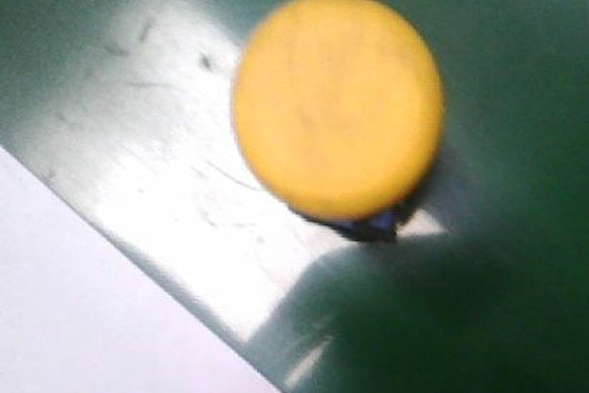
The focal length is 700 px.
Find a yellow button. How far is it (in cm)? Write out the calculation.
Pixel: (336, 106)
Endpoints: (232, 105), (442, 105)
Size in the image = 442 − 232 = 210 px
True size ≈ 4.0 cm
Distance = focal length × true size / size in the image = 700 × 4.0 / 210 = 13.3 cm
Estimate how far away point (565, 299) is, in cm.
19.5
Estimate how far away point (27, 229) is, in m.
0.278
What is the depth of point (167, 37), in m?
0.202
